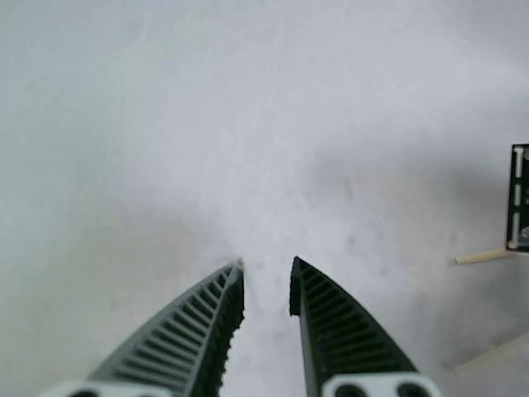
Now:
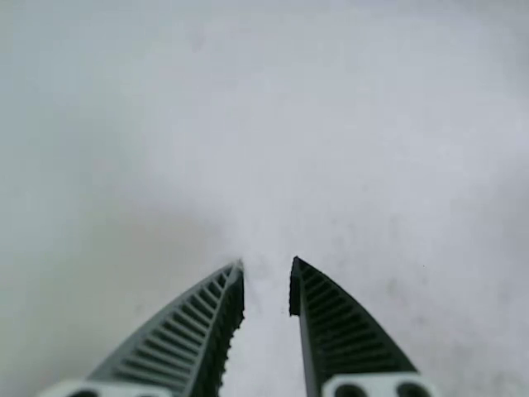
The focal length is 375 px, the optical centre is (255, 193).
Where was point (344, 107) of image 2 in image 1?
[295, 69]
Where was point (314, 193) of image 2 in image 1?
[276, 159]
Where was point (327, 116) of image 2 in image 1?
[279, 80]
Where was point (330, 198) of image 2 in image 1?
[291, 162]
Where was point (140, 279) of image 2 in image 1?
[120, 268]
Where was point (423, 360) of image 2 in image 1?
[398, 301]
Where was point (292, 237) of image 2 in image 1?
[259, 206]
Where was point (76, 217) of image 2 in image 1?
[48, 218]
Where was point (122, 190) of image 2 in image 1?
[89, 186]
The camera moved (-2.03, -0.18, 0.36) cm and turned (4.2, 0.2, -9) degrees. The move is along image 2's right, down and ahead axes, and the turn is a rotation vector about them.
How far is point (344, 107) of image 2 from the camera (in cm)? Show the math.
Same point in image 1: (295, 69)
Lens distortion: small
Without the rotation = (295, 69) rotated by (-4.2, -0.2, 9) degrees = (309, 106)
Disparity in x = 309 − 344 = -35 px
Pixels from centre = 309 − 255 = 54 px
Depth = (focal length × move right − pixels from centre × move ahead) ÷ disparity = (375 × (-2.03) − 54 × 0.36) ÷ (-35) = (-761.25 − 19.44) ÷ (-35) = -780.69 ÷ (-35) = 22.3 cm
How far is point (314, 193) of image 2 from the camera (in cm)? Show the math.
Same point in image 1: (276, 159)
Lens distortion: small
Without the rotation = (276, 159) rotated by (-4.2, -0.2, 9) degrees = (278, 190)
Disparity in x = 278 − 314 = -36 px
Pixels from centre = 278 − 255 = 23 px
Depth = (focal length × move right − pixels from centre × move ahead) ÷ disparity = (375 × (-2.03) − 23 × 0.36) ÷ (-36) = (-761.25 − 8.28) ÷ (-36) = -769.53 ÷ (-36) = 21.4 cm
